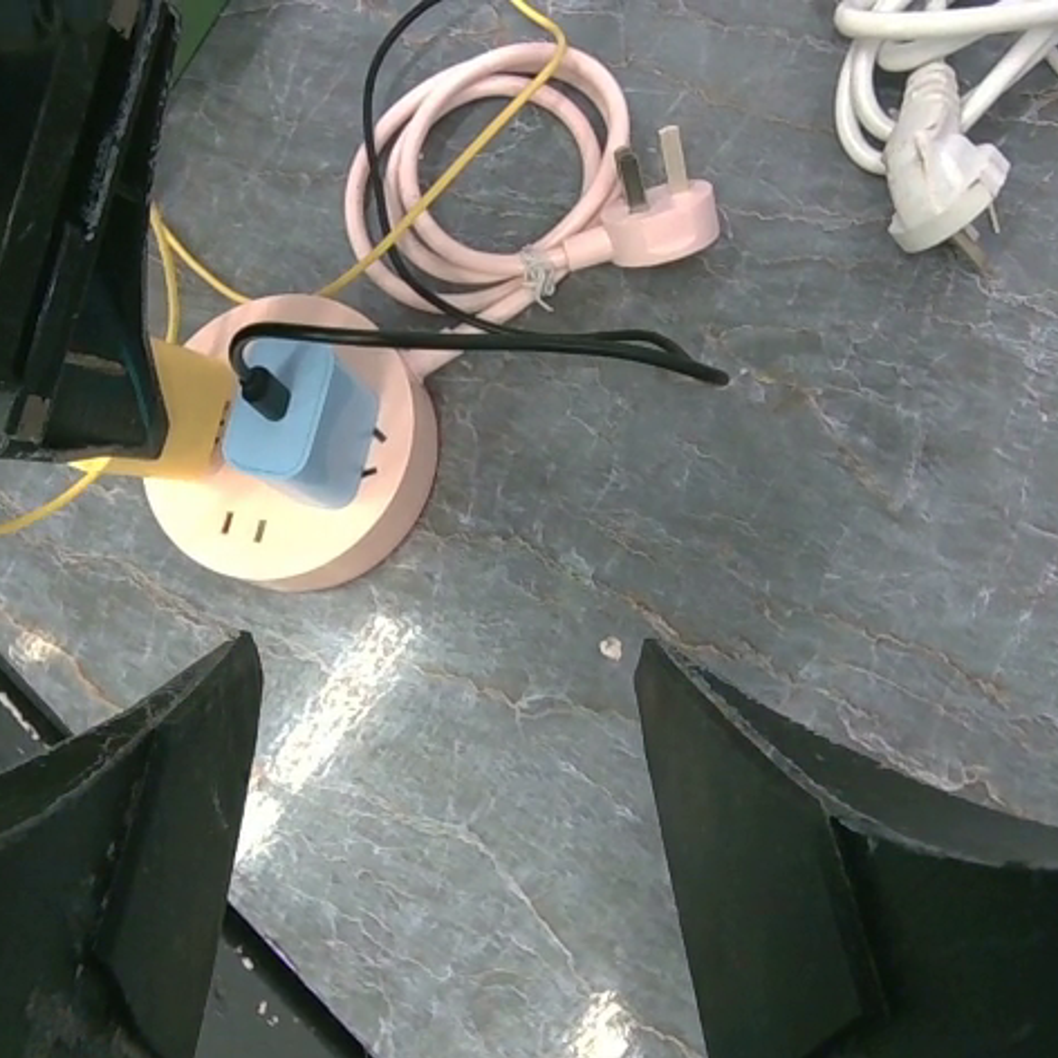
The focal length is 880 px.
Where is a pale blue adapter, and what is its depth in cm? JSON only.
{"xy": [312, 453], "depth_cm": 24.6}
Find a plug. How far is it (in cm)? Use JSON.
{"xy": [944, 178], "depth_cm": 25.2}
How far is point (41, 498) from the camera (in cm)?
34.7
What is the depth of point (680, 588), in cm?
28.2
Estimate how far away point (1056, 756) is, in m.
0.248
